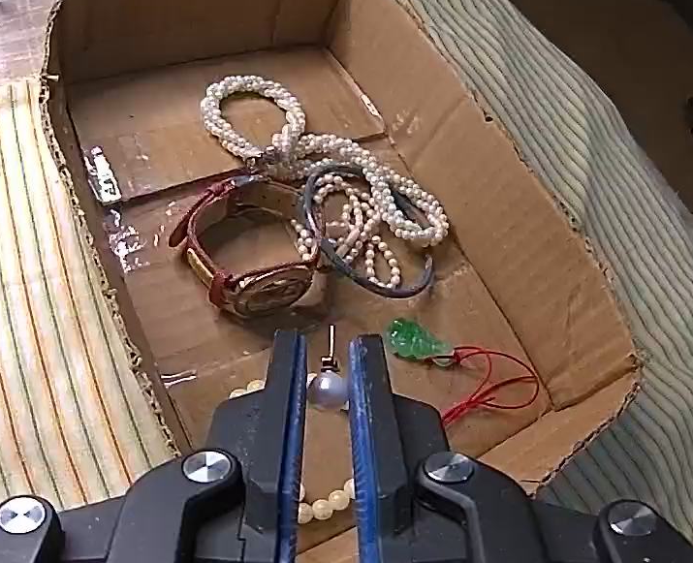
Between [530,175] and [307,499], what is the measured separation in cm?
16.1

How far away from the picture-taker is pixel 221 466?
0.270 ft

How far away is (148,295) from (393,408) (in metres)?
0.160

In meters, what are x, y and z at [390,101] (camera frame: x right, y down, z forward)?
(0.023, -0.094, 0.303)

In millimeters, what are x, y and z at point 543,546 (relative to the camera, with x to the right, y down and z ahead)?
(25, 35, 70)

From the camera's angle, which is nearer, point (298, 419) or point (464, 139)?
point (298, 419)

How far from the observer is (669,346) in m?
0.310

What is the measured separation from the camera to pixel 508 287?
0.273m

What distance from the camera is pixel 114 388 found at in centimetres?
21.5

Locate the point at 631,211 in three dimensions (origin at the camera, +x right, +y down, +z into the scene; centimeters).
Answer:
(18.2, -4.0, 35.0)

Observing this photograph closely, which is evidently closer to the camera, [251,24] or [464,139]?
[464,139]

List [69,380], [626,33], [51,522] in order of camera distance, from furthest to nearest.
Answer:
[626,33] → [69,380] → [51,522]

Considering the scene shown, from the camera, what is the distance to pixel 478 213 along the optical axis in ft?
0.910

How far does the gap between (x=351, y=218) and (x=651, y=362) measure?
0.187 meters

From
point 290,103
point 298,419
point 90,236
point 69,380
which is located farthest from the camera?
point 290,103

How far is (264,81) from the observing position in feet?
0.954

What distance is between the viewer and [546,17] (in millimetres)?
1109

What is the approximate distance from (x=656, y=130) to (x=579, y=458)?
976 mm

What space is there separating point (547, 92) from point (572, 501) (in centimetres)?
26.6

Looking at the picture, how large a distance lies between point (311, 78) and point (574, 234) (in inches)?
6.50

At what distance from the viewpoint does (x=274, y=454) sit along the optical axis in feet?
0.285

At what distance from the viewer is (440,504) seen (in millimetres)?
81
